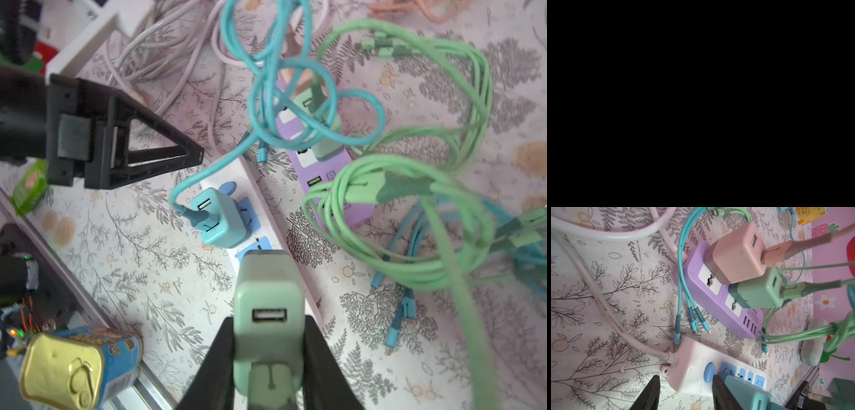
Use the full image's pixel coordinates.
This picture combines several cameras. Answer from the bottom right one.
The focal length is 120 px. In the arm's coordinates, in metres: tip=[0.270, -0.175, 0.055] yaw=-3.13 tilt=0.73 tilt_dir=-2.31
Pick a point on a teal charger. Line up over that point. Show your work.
Teal charger: pixel (744, 394)
Where the gripper would land: (669, 368)
Error right in the image ≈ 0.056 m
Error up in the image ≈ -0.019 m
Image right, in the arm's axes = (cos(yaw), sin(yaw)) = (cos(-3.13), sin(-3.13)) = (-1.000, -0.012)
Image up, in the arm's axes = (-sin(yaw), cos(yaw)) = (0.012, -1.000)
Move = error right × image right + error up × image up = 0.056 × (-1.000, -0.012) + (-0.019) × (0.012, -1.000) = (-0.056, 0.018) m
Goal = tip + move = (0.270, -0.175) + (-0.056, 0.018) = (0.214, -0.157) m
Length of the move = √((-0.056)² + 0.018²) = 0.059 m
Already lined up (within 0.02 m)? 0.059 ≥ 0.02, so no
